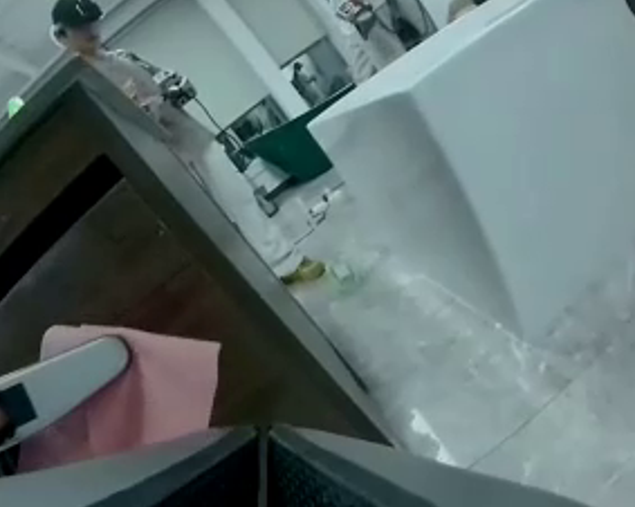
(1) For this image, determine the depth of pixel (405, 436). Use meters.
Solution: Its depth is about 0.642 m.
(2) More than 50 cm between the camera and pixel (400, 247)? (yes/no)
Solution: yes
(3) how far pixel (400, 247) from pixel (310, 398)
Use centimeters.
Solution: My estimate is 89.8 cm.
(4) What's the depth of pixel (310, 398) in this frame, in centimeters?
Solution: 29.0 cm.
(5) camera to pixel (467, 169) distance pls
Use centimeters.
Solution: Estimated at 51.9 cm.
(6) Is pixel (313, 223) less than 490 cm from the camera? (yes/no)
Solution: yes
